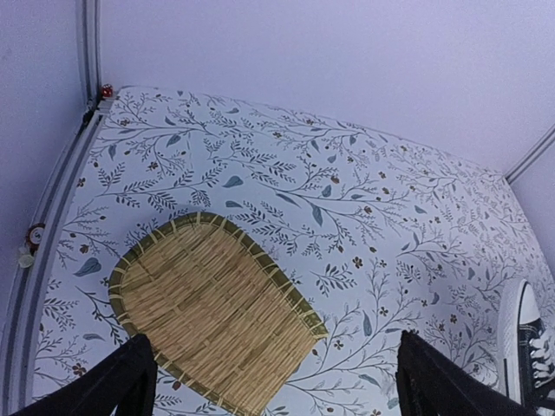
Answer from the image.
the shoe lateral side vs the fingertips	Right
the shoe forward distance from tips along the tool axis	9.1 centimetres
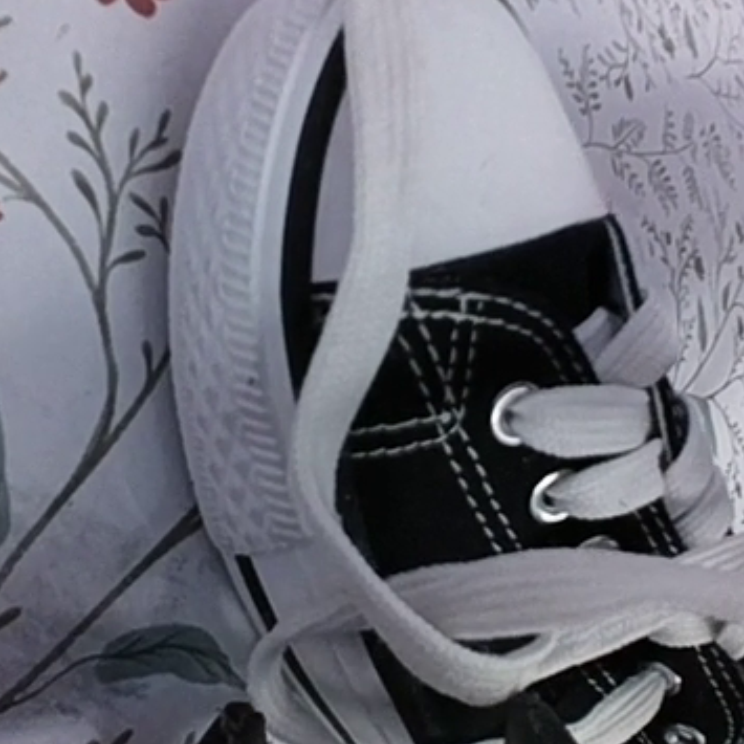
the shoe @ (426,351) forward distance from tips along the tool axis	2.3 centimetres
